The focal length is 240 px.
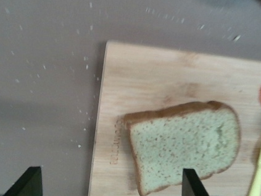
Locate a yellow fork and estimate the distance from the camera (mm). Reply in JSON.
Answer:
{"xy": [259, 170], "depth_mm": 351}

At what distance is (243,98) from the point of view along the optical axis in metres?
0.308

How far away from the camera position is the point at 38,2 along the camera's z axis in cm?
24.2

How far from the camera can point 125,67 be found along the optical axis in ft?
0.883

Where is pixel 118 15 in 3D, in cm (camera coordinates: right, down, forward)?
(-1.4, -9.1, 25.9)

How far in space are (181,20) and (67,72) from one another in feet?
0.475

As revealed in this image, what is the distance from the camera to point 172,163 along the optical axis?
307mm

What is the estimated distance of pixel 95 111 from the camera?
297 mm

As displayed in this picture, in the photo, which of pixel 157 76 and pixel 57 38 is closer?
pixel 57 38

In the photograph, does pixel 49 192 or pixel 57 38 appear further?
pixel 49 192

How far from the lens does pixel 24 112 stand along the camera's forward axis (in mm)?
282

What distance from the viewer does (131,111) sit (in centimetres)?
29.1

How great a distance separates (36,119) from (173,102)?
0.168 m

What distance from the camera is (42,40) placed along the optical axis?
256 millimetres

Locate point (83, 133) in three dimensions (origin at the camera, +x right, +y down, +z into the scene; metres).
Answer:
(-0.059, 0.044, 0.305)

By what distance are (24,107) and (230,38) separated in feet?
0.855

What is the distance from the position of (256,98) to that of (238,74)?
4.6cm
